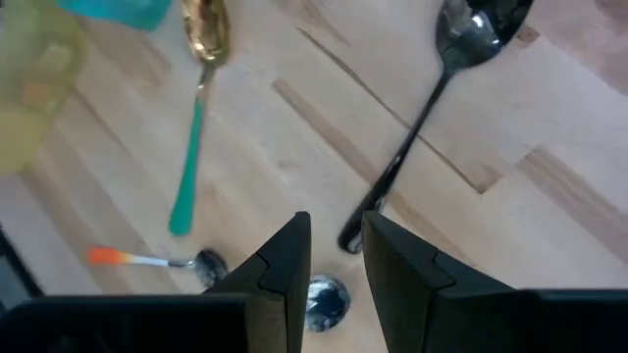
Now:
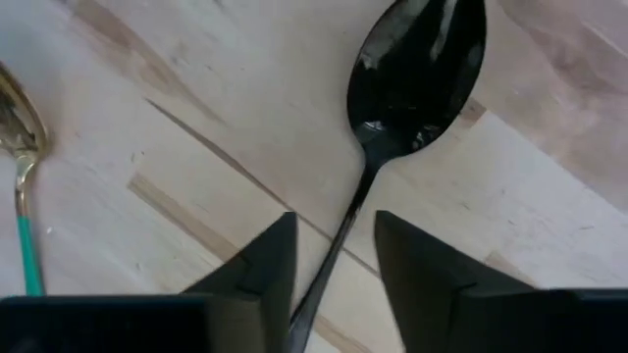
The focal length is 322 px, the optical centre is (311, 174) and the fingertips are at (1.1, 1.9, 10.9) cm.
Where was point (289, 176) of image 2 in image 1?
[387, 81]
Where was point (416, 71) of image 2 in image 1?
out of view
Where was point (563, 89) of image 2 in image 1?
[602, 19]
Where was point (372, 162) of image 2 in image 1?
[447, 72]
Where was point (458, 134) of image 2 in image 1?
[516, 53]
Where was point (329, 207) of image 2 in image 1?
[412, 105]
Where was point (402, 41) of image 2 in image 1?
out of view
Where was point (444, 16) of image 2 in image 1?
out of view
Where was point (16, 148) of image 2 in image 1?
[208, 54]
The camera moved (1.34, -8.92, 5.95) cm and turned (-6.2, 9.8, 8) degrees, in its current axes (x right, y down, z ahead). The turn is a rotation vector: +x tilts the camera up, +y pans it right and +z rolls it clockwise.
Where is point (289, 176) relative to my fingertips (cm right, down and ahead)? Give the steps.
In image 1: (387, 81)
Lens distortion: small
Corrected for the turn = (387, 81) rotated by (6.2, -9.8, -8) degrees = (316, 38)
Shift in y = 38 − 176 = -138 px
Pixels from centre = 38 − 174 = -136 px
Depth = (focal length × move down − pixels from centre × move ahead) ÷ shift = (322 × (-8.92) − (-136) × 5.95) ÷ (-138) = (-2872.24 − (-809.2)) ÷ (-138) = -2063.04 ÷ (-138) = 14.9 cm
Right of the camera = (x − centre x) × depth ÷ focal length = (289 − 311) × 14.9 ÷ 322 = -1.0 cm
Down from the camera = (y − centre y) × depth ÷ focal length = (176 − 174) × 14.9 ÷ 322 = 0.1 cm
Offset = (right, down, depth) − fingertips = (-1.0, 0.1, 14.9) − (1.1, 1.9, 10.9) = (-2.1, -1.8, 4.0) cm
Would the fingertips close on that exact spot? no
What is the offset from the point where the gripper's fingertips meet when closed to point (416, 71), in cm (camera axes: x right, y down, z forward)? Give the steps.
In image 1: out of view, so can't triangulate
Depth by eye ≈ 11.5 cm
Right of the camera = (x − centre x) × depth ÷ focal length = (416 − 311) × 11.5 ÷ 322 = 3.8 cm
Down from the camera = (y − centre y) × depth ÷ focal length = (71 − 174) × 11.5 ÷ 322 = -3.7 cm
Offset = (right, down, depth) − fingertips = (3.8, -3.7, 11.5) − (1.1, 1.9, 10.9) = (2.7, -5.6, 0.6) cm
Would the fingertips close on that exact spot? no
